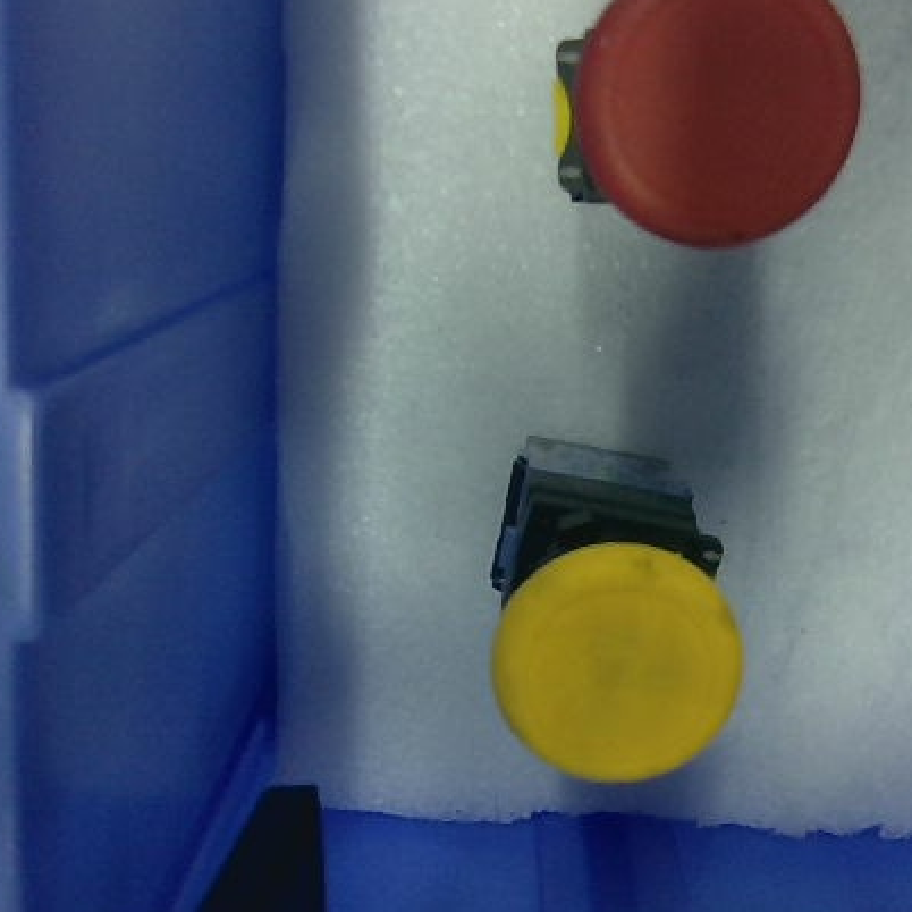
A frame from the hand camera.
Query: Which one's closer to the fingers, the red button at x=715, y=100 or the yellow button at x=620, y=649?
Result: the yellow button
